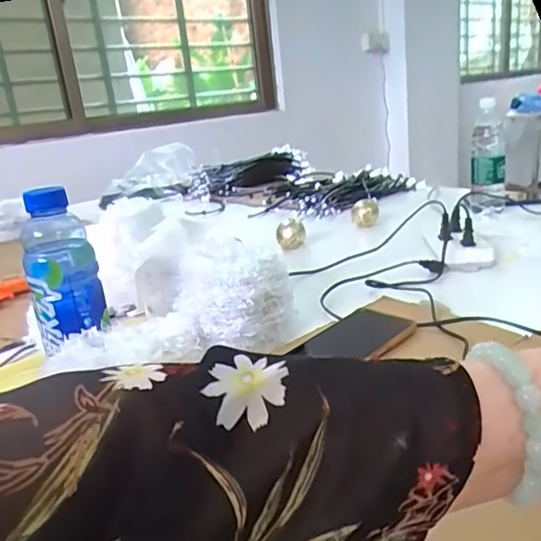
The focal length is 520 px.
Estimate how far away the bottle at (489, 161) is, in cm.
106.9
